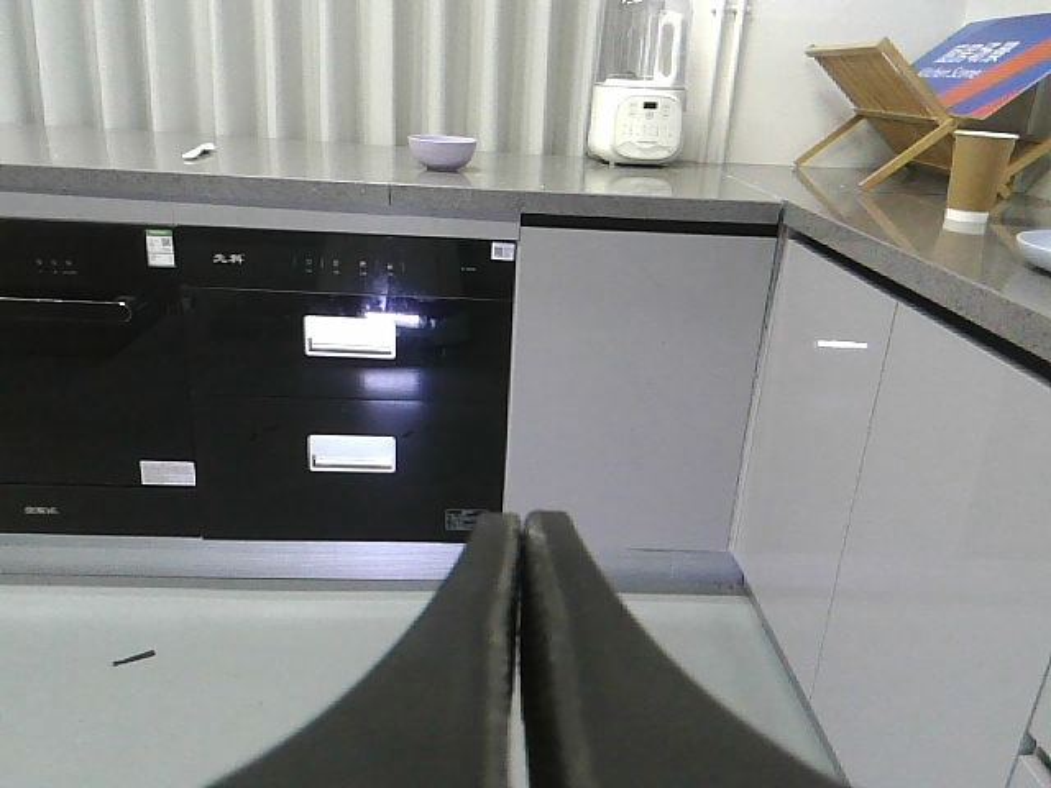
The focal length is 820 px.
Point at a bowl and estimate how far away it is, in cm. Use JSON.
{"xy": [439, 151], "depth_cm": 154.3}
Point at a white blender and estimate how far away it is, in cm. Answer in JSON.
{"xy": [641, 77], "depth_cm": 183.4}
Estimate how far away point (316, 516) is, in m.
1.571
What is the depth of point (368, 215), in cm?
142.2
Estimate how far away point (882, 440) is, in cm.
108.0
